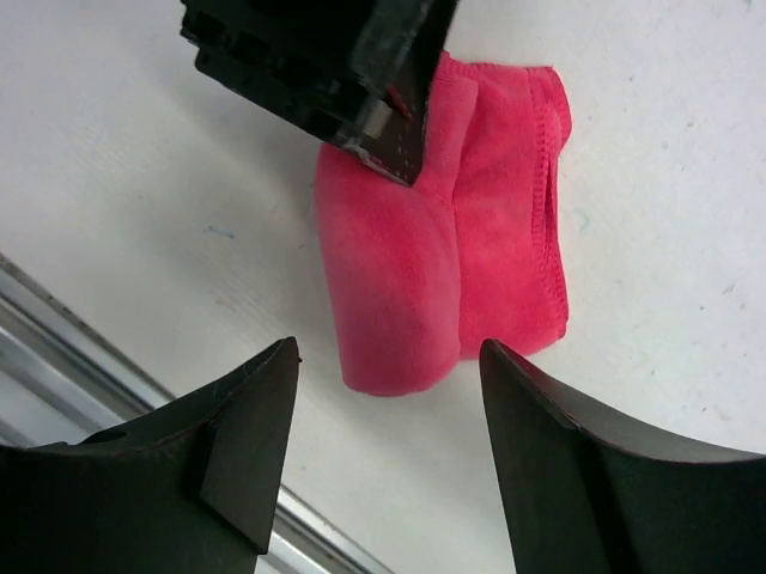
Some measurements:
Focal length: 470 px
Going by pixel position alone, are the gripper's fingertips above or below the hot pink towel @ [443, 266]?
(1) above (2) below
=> 2
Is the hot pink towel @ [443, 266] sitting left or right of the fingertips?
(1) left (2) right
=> 2
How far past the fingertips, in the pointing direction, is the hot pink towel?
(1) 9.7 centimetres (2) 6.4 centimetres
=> 2
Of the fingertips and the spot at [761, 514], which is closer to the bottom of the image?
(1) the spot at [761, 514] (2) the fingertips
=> 1
